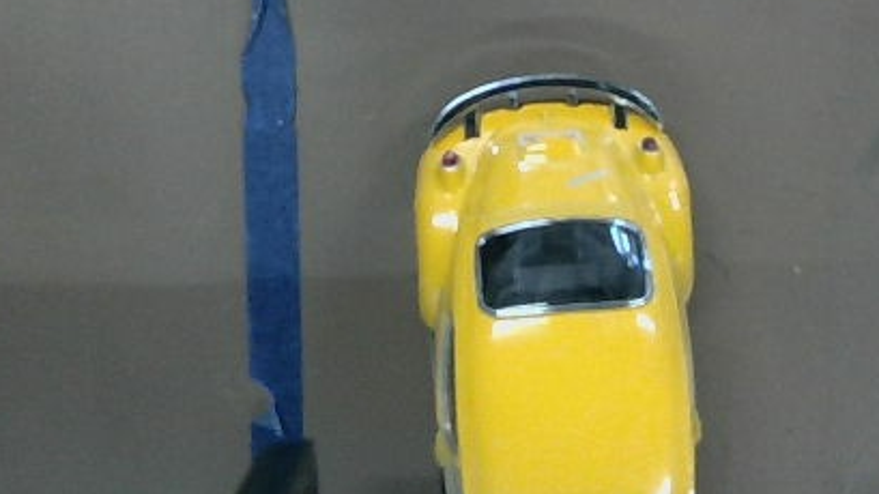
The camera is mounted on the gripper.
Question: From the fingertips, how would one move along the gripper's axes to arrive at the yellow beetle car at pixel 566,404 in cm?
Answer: left by 0.6, up by 1.3 and back by 0.9

